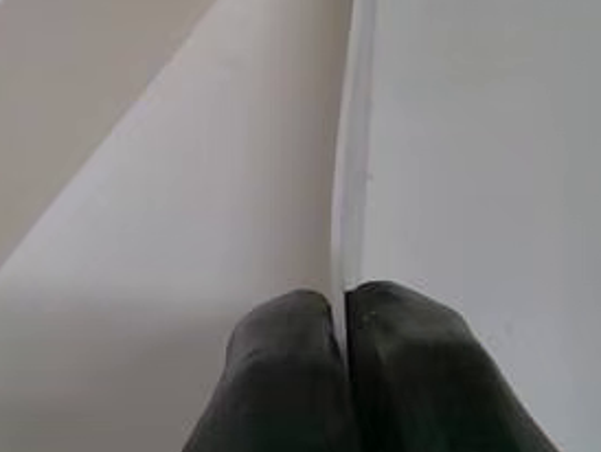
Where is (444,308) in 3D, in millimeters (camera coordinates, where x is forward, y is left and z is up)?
(106, -17, -10)

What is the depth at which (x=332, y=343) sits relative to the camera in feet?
0.278

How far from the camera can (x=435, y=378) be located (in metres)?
0.073

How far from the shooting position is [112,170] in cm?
13.1

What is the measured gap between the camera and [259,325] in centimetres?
8.9

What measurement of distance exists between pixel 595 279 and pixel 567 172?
0.016m

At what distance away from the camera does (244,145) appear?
13.3 centimetres

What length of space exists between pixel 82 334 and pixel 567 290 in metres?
0.067

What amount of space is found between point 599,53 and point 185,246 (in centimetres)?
6.5

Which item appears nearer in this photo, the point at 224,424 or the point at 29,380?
the point at 224,424

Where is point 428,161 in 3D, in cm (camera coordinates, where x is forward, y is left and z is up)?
(12.7, -1.8, 0.9)

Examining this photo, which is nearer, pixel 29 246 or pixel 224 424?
pixel 224 424

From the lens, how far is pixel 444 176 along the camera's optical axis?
0.412 ft

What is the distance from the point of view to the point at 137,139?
0.439 feet

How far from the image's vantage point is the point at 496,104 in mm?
128

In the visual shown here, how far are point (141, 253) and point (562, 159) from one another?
2.36 inches

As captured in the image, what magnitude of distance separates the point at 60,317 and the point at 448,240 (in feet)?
0.185

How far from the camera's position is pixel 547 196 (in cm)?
12.2

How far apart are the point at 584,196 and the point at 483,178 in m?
0.013

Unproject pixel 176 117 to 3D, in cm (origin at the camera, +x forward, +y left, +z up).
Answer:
(13.5, 1.9, 1.6)

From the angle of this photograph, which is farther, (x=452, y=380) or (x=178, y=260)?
(x=178, y=260)
